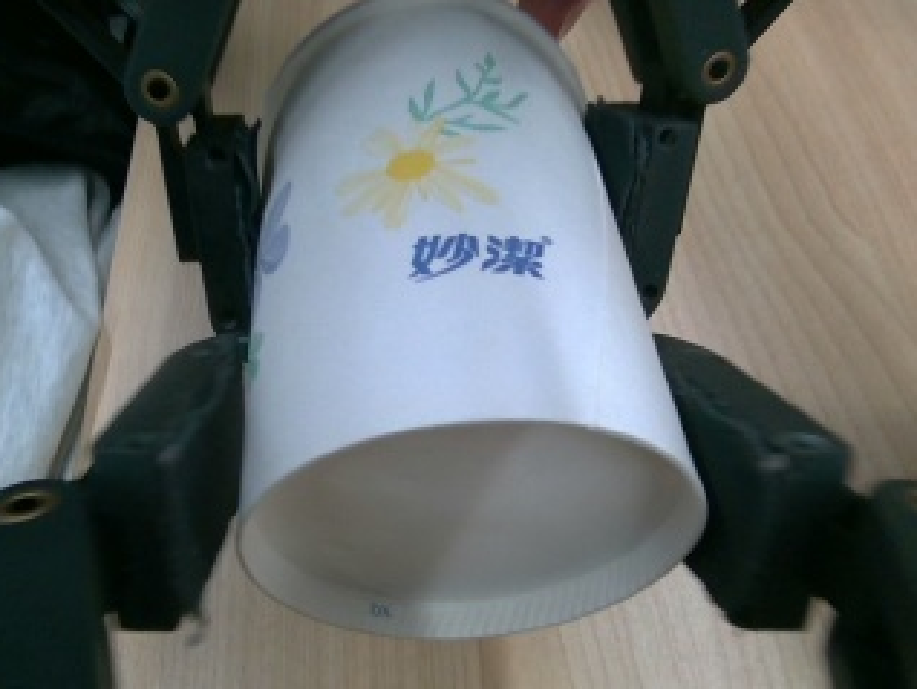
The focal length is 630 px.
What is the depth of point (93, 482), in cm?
6.4
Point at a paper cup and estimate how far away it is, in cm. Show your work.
Pixel: (474, 497)
Endpoints: (255, 317), (641, 317)
Size in the image = 641 − 255 = 386 px
True size ≈ 4.5 cm
Distance = focal length × true size / size in the image = 630 × 4.5 / 386 = 7.3 cm
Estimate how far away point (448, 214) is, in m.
0.070
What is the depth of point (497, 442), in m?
0.063
